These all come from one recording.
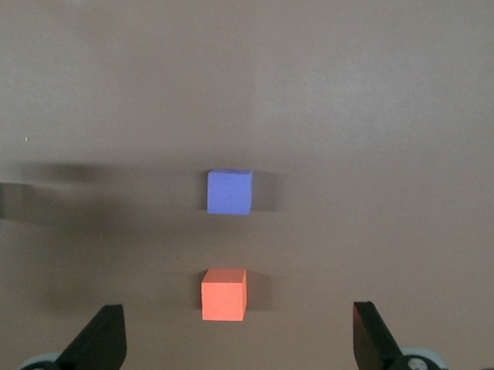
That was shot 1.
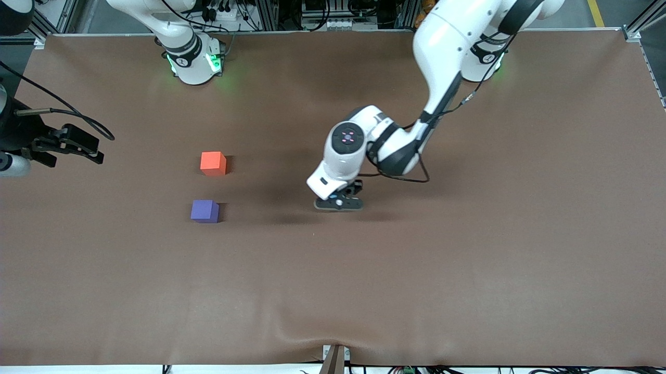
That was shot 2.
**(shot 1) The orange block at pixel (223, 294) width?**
About 7.2 centimeters.

